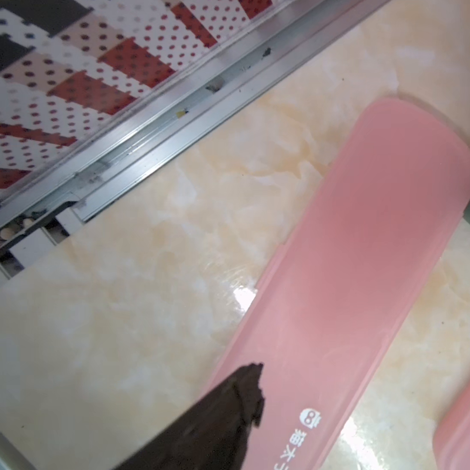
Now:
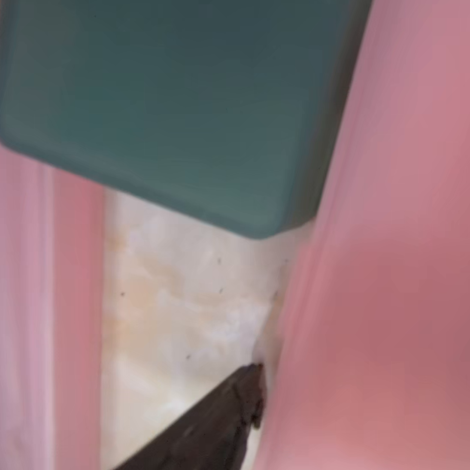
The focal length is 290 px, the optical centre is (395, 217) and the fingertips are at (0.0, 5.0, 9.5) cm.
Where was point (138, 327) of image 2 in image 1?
[425, 297]
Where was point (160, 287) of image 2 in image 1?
[446, 282]
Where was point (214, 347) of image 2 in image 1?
[458, 322]
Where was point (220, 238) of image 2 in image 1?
out of view
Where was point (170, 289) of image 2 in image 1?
[450, 285]
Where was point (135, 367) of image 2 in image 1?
[412, 319]
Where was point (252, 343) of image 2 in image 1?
out of view
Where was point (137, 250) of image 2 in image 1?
[445, 260]
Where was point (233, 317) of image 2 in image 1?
out of view
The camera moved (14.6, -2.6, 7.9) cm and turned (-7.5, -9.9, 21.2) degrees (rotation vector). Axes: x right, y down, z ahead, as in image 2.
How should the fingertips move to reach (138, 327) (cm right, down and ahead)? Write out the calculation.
In image 1: (425, 297)
Lens distortion: small
Corrected for the turn = (425, 297) rotated by (7.5, 9.9, -21.2) degrees = (495, 235)
Disparity in x = 495 - 138 = 357 px
Pixels from centre = 495 - 395 = 100 px
Depth = (focal length × move right - pixels from centre × move ahead) / disparity = (290 × 14.6 - 100 × 7.9) / 357 = (4234 - 790) / 357 = 3444 / 357 = 9.6 cm
Right of the camera ≈ -8.6 cm
Down from the camera ≈ 3.4 cm
Offset = (right, down, depth) - fingertips = (-8.6, 3.4, 9.6) - (0.0, 5.0, 9.5) = (-8.6, -1.6, 0.1) cm
Is that point where the fingertips would close? no
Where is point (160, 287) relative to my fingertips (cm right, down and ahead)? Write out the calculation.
In image 1: (446, 282)
Lens distortion: small
Corrected for the turn = (446, 282) rotated by (7.5, 9.9, -21.2) degrees = (512, 213)
Disparity in x = 512 - 160 = 352 px
Pixels from centre = 512 - 395 = 117 px
Depth = (focal length × move right - pixels from centre × move ahead) / disparity = (290 × 14.6 - 117 × 7.9) / 352 = (4234 - 924.3) / 352 = 3309.7 / 352 = 9.4 cm
Right of the camera ≈ -7.6 cm
Down from the camera ≈ 2.1 cm
Offset = (right, down, depth) - fingertips = (-7.6, 2.1, 9.4) - (0.0, 5.0, 9.5) = (-7.6, -2.9, -0.1) cm
Is that point where the fingertips would close? no
